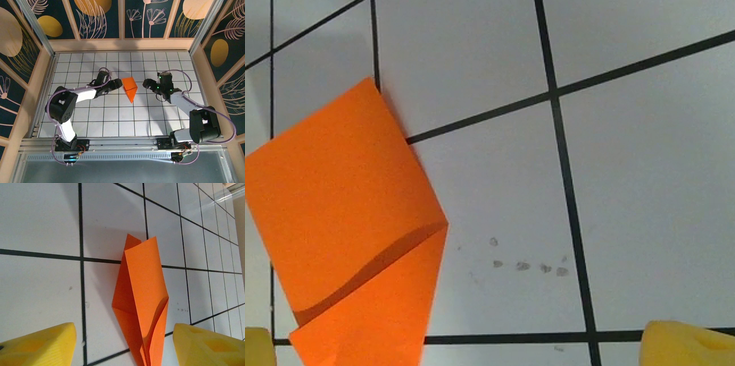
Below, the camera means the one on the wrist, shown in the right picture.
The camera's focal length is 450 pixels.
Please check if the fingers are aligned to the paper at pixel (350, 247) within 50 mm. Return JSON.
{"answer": false}

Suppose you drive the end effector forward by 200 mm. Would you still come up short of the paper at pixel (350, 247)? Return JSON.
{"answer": false}

